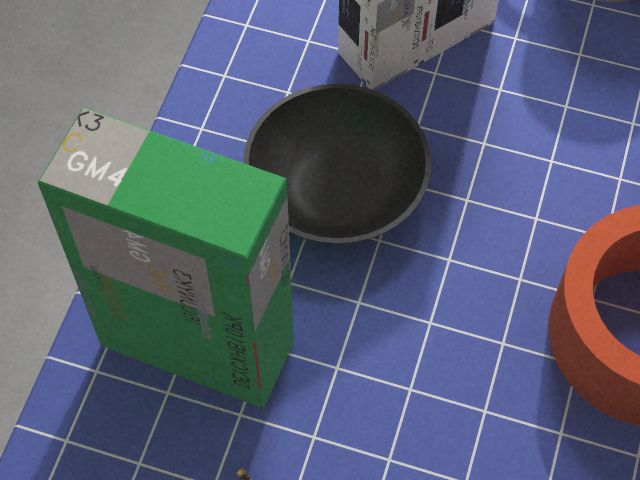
Which one is closer to the lens, the bowl at (342, 161) or the box at (176, 253), in this image?
Answer:
the box
What depth does the camera see point (565, 435) at (inches)? No need to be exact.
Answer:
25 inches
Give the depth of point (115, 369) relative to the camera. Answer in inches. No need to be exact.
Answer:
25 inches
Which of point (134, 121) or point (326, 226) is the shorter distance from the camera?
Answer:
point (326, 226)
How much more remote from the camera is point (156, 13) than point (618, 399) (inches)? No need to be exact.
Answer:
47 inches
